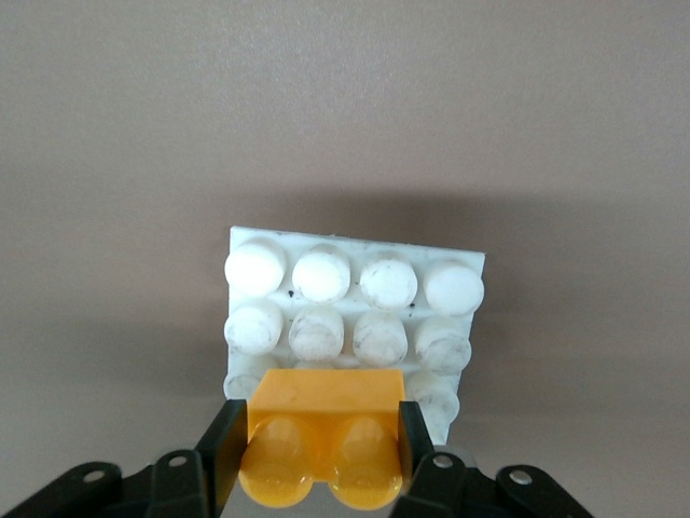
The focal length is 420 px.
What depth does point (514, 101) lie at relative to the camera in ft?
0.636

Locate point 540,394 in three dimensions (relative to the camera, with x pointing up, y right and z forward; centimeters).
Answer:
(-7.6, 11.1, 24.0)

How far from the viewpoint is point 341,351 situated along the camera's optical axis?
0.212m

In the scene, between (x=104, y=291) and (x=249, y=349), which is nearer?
(x=249, y=349)

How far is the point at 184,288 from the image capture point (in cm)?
22.5

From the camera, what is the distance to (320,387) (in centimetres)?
17.3

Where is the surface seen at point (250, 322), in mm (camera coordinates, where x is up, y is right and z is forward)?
(-28, -47, 201)

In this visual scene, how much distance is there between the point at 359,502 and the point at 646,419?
0.655ft

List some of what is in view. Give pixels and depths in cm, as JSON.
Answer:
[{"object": "small yellow-orange two-stud plastic block", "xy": [323, 416], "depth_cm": 15.4}]

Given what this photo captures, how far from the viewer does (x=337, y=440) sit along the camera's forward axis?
0.489 feet

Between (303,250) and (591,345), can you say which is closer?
(303,250)

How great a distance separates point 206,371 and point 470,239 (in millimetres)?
164

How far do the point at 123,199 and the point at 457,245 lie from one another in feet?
0.564

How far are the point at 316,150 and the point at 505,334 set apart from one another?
141 millimetres

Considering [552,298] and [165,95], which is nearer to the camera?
[165,95]

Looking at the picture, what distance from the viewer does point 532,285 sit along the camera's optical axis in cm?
22.1

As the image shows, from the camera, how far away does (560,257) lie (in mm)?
216

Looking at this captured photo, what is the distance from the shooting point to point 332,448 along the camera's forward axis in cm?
14.9
